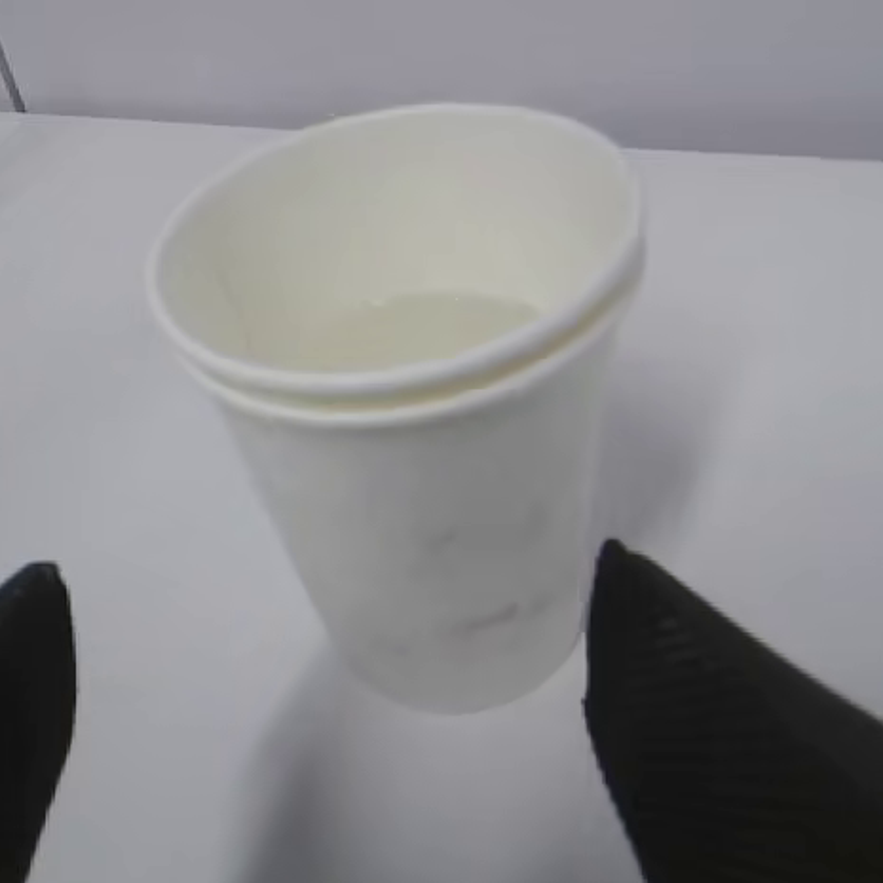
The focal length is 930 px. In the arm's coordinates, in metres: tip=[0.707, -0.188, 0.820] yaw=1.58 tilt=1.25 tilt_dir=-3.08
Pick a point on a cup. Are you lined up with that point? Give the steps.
Cup: at (413, 413)
Where the gripper would land if lowered vertically: (378, 819)
Gap right in the picture: about 0.014 m
Gap up in the picture: about 0.012 m
Picture right, in the arm's axes = (cos(yaw), sin(yaw)) = (cos(1.58), sin(1.58)) = (-0.009, 1.000)
Picture up, in the arm's axes = (-sin(yaw), cos(yaw)) = (-1.000, -0.009)
Move = gap right * picture right + gap up * picture up = 0.014 * (-0.009, 1.000) + 0.012 * (-1.000, -0.009) = (-0.012, 0.014) m
New position = tip + move = (0.707, -0.188) + (-0.012, 0.014) = (0.695, -0.174) m
Distance to move = sqrt((-0.012)^2 + 0.014^2) = 0.018 m
Lined up (within 0.02 m)? 0.018 < 0.02, so yes
